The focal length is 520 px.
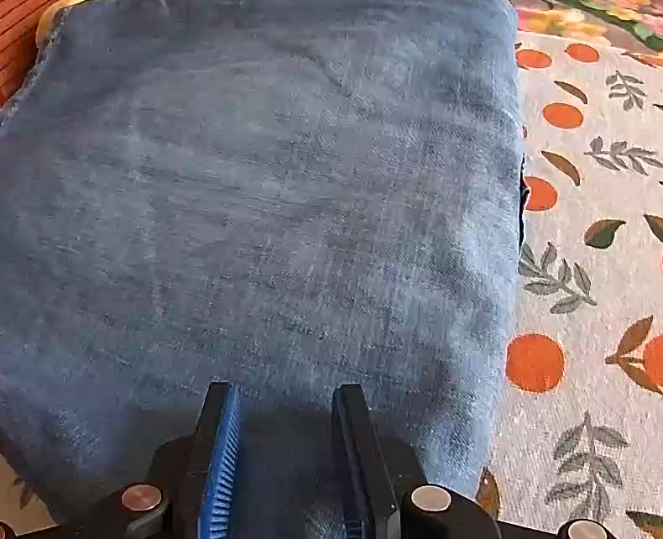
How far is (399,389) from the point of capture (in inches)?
5.94

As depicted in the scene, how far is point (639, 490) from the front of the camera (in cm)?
13.6

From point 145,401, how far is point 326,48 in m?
0.19

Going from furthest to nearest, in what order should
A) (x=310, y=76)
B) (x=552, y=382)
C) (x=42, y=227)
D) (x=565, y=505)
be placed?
(x=310, y=76)
(x=42, y=227)
(x=552, y=382)
(x=565, y=505)

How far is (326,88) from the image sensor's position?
0.768 feet

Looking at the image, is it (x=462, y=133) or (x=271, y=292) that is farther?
(x=462, y=133)

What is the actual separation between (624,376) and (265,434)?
125 millimetres

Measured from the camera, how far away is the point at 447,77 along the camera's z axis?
0.23m

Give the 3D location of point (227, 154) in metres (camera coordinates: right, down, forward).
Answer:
(-0.044, -0.049, 0.217)

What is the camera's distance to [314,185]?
0.663ft

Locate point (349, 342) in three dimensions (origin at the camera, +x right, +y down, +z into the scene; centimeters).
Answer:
(0.6, 2.3, 16.2)

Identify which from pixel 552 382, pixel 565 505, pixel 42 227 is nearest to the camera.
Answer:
pixel 565 505

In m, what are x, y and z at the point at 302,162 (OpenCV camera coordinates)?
(-0.011, -0.043, 0.210)

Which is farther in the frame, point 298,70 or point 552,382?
point 298,70

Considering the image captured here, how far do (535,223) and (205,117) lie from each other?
15.6cm

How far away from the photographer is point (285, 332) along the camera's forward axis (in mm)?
167

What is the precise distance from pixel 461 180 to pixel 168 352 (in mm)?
127

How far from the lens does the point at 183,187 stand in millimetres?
209

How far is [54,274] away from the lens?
0.19 m

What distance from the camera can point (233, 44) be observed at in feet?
0.86

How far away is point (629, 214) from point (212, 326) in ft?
0.60

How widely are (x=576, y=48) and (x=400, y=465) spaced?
1.027ft

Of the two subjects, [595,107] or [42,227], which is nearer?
[42,227]
